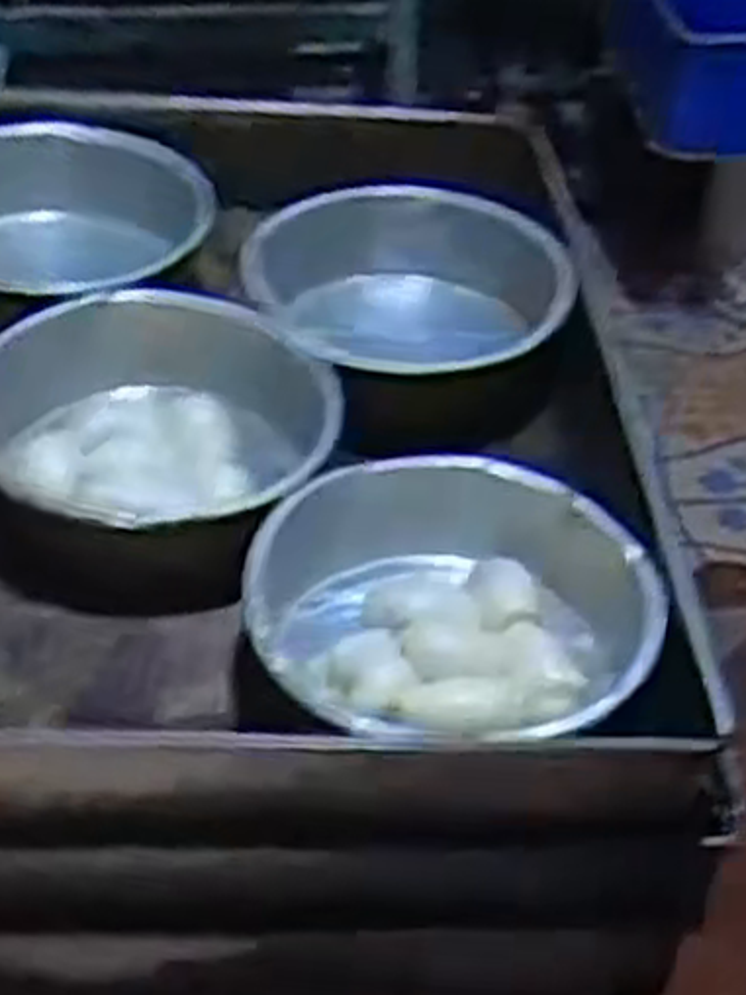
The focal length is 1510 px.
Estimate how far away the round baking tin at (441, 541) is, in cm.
56.9
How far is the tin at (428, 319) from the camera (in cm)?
73.6
